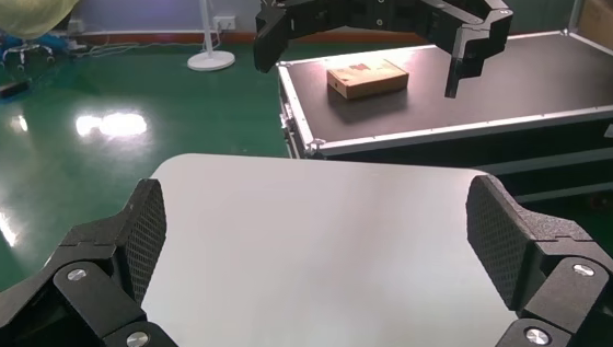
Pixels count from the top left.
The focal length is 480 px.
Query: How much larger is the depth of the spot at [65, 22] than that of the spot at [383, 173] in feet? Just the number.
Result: 9.3
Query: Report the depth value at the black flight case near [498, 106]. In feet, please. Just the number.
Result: 5.4
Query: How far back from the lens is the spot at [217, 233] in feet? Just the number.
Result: 2.2
